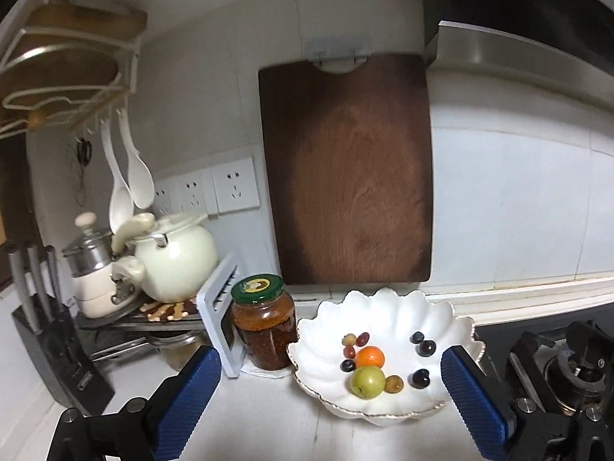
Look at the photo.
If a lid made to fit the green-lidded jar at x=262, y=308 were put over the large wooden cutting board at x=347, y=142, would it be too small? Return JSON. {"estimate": "yes"}
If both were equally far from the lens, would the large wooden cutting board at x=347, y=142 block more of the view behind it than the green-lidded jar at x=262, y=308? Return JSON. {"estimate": "yes"}
